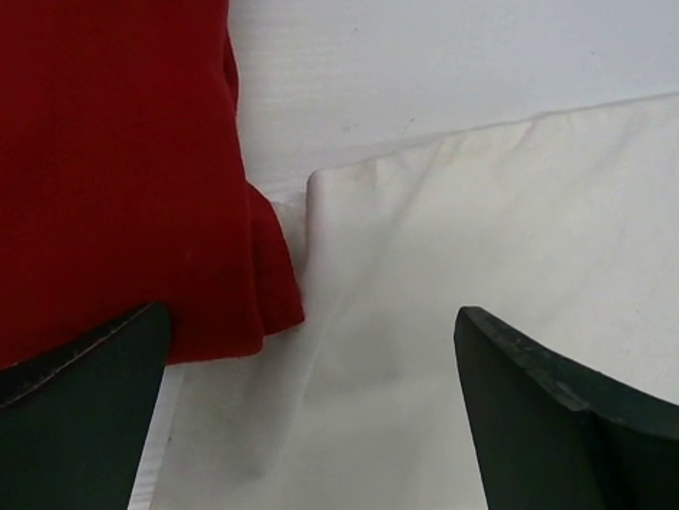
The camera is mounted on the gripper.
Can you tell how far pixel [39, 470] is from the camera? 8.6cm
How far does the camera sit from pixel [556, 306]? 22.7cm
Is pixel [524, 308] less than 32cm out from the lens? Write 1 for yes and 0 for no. 1
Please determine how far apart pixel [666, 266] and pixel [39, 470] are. 24.0cm
